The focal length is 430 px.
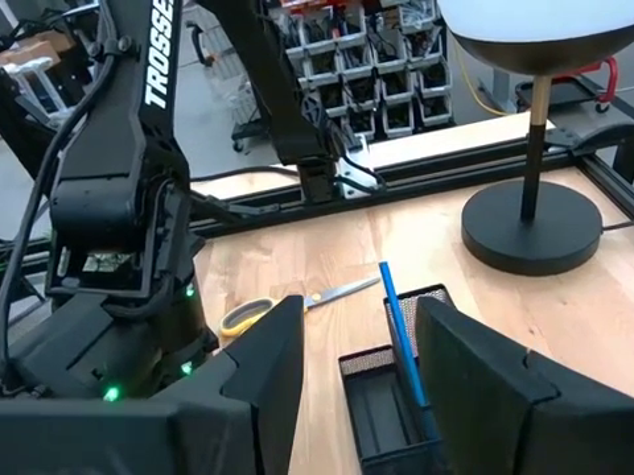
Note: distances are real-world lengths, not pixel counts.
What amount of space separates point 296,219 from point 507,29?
0.389 m

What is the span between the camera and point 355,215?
2.046ft

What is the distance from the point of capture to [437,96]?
2.135 meters

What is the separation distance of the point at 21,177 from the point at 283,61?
3439 millimetres

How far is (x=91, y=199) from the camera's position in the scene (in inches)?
9.47

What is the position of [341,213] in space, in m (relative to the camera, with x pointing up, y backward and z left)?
(0.036, -0.638, -0.036)

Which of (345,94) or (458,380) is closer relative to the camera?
(458,380)

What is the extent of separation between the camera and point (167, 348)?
0.891ft

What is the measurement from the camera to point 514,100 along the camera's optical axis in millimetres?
2411

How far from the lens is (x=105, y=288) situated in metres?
0.245

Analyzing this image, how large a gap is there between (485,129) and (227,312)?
51.6 centimetres

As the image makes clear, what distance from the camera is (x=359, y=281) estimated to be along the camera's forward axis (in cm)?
52.1

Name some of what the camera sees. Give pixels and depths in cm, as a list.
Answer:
- blue pen (400, 329): 34.5 cm

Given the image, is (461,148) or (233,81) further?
(233,81)

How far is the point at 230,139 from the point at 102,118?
273.8 cm

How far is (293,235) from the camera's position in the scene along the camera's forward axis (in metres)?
0.620

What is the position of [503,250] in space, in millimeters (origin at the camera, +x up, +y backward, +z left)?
(-14, -475, -209)

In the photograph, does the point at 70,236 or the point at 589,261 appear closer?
the point at 70,236
